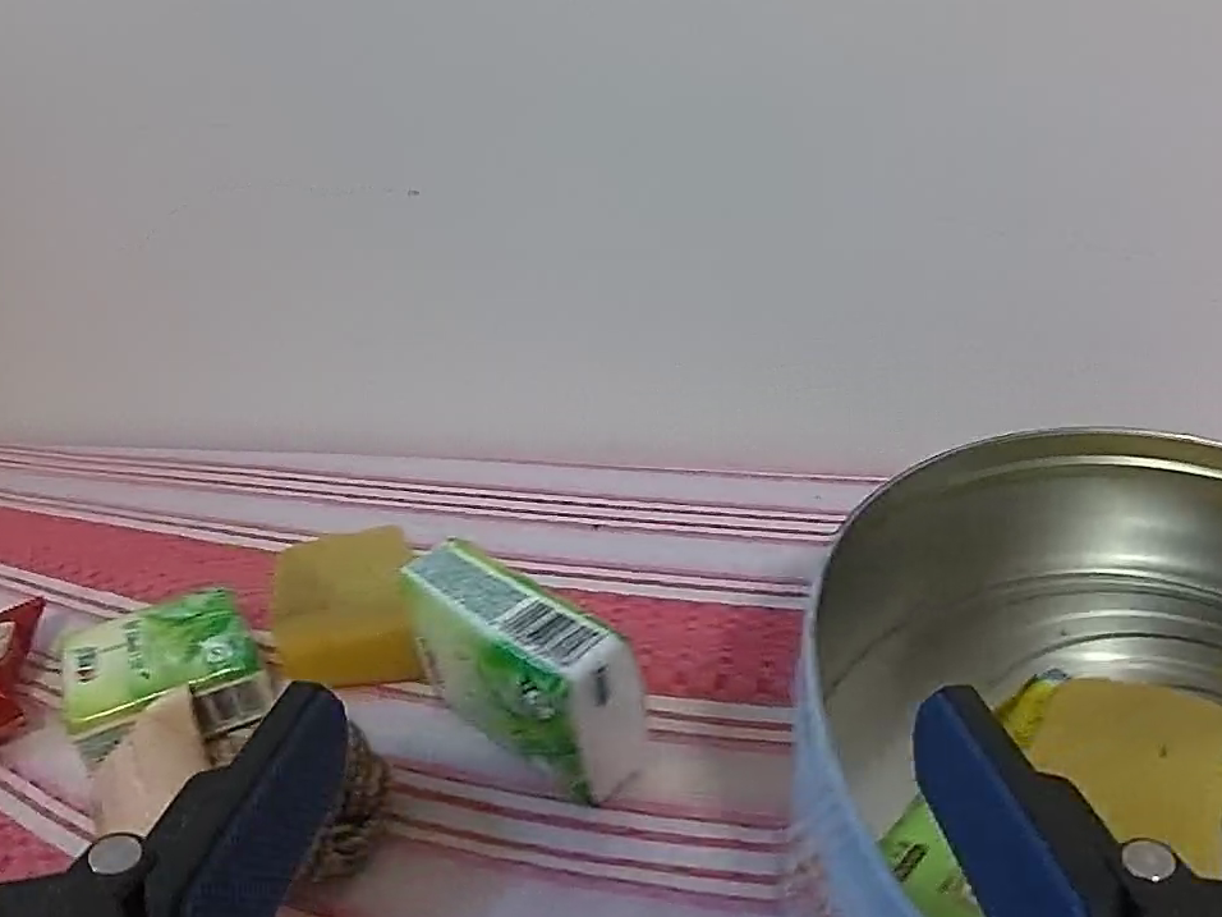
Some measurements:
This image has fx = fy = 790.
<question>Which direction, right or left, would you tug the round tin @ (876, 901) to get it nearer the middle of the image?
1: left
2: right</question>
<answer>1</answer>
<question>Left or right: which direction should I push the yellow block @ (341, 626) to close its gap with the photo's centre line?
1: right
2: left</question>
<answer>1</answer>
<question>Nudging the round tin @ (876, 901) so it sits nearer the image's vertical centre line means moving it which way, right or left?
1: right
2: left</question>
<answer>2</answer>
